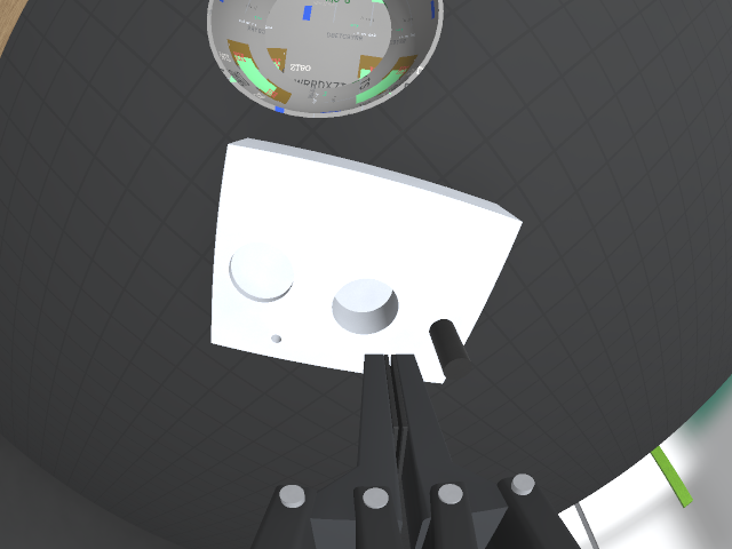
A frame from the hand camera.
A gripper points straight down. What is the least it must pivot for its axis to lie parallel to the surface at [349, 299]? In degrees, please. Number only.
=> 90
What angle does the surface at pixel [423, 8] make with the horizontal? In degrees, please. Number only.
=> 77
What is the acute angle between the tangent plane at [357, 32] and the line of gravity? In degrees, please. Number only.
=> 90
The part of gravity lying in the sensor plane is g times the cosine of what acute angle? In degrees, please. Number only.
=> 62
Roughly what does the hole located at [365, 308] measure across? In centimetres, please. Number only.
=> 4
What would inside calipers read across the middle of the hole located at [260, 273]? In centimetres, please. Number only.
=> 4
